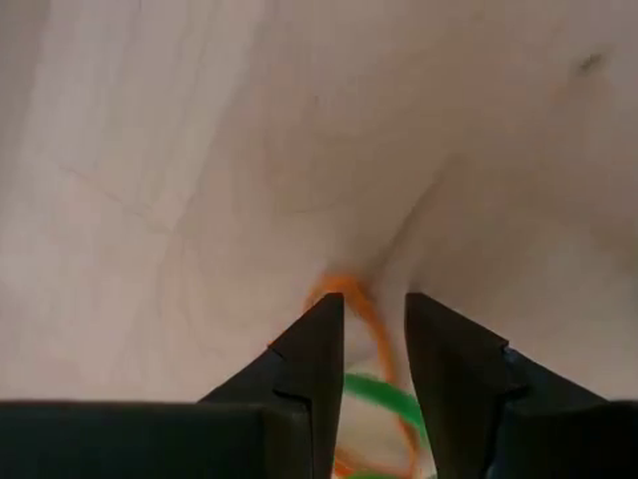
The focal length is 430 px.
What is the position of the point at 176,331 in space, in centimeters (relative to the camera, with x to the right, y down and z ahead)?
(-4.3, 2.8, 13.1)

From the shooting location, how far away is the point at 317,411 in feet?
0.21

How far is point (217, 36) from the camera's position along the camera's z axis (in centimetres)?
9.4

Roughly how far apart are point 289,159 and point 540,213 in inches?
2.26

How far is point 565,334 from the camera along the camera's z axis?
0.10 m

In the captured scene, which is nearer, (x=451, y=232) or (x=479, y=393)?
(x=479, y=393)

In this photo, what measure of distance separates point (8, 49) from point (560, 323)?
0.15m

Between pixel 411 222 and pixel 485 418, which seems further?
pixel 411 222

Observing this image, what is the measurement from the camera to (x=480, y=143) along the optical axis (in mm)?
89

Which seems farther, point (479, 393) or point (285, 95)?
point (285, 95)

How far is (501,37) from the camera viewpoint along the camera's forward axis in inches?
3.18

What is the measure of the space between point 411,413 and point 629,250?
0.224 feet

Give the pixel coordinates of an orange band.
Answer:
(362, 313)

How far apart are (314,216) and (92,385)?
0.10 m

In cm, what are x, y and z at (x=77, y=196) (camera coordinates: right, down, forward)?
(-6.5, -1.2, 12.0)

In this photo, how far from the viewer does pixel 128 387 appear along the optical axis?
14.6cm

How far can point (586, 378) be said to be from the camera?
0.342ft

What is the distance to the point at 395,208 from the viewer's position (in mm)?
99
